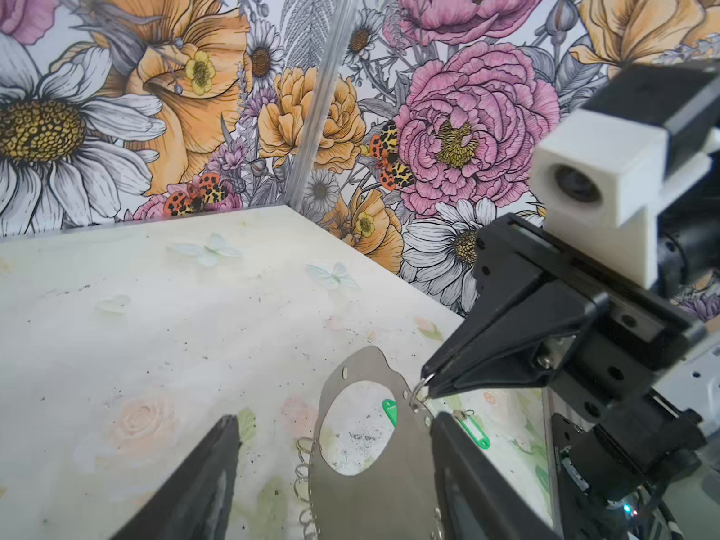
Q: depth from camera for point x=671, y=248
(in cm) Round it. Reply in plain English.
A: Approximately 18 cm.
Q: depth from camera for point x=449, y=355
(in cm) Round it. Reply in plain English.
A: Approximately 16 cm.
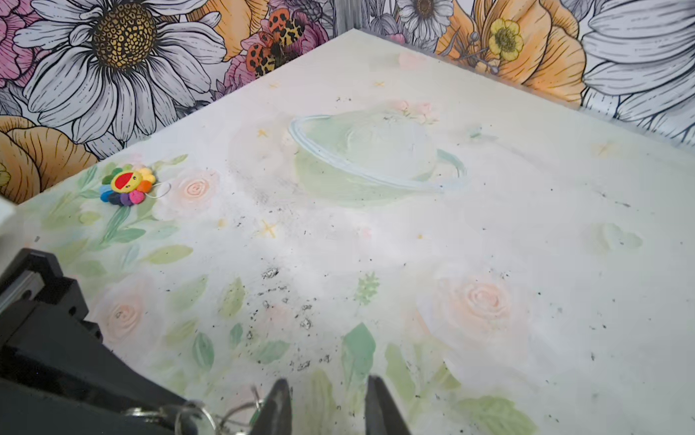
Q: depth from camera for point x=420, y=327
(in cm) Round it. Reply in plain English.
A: Approximately 32 cm.
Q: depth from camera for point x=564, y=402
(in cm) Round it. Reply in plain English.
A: Approximately 28 cm.
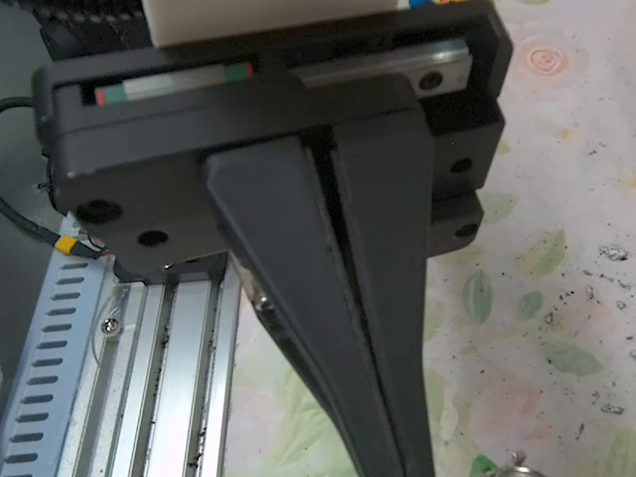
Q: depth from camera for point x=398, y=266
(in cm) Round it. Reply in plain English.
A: Approximately 11 cm.
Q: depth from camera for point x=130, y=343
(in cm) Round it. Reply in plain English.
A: Approximately 35 cm.
